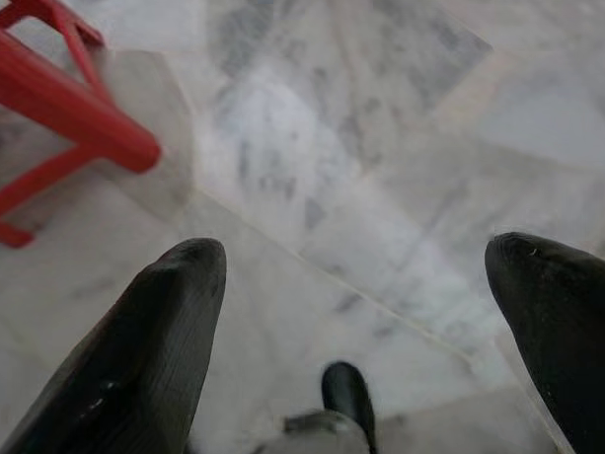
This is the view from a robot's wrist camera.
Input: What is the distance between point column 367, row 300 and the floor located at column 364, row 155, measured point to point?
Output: 24.9 cm.
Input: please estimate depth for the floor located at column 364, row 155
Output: 69.5 cm.
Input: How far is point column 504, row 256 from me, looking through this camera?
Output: 9.0 cm.
